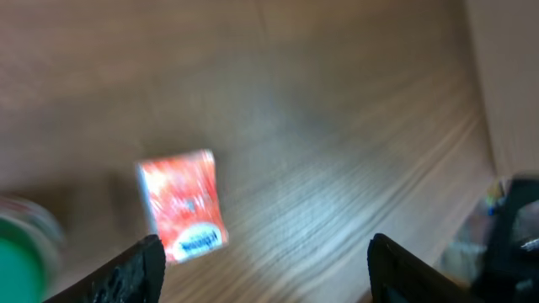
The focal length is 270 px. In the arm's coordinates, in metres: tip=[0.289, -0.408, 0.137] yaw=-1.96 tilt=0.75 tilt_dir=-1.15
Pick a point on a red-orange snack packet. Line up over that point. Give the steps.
Red-orange snack packet: pixel (177, 177)
Going straight down, the gripper lands at: (178, 206)
Gap right in the picture ~ -0.001 m
Gap up in the picture ~ 0.021 m
Picture right, in the arm's axes = (cos(yaw), sin(yaw)) = (cos(-1.96), sin(-1.96)) = (-0.379, -0.925)
Picture up, in the arm's axes = (-sin(yaw), cos(yaw)) = (0.925, -0.379)
Move = gap right * picture right + gap up * picture up = -0.001 * (-0.379, -0.925) + 0.021 * (0.925, -0.379) = (0.020, -0.007) m
New position = tip + move = (0.289, -0.408) + (0.020, -0.007) = (0.309, -0.415) m
Length of the move = sqrt(0.020**2 + (-0.007)**2) = 0.021 m
Lined up already (within 0.02 m)? 0.021 >= 0.02, so no
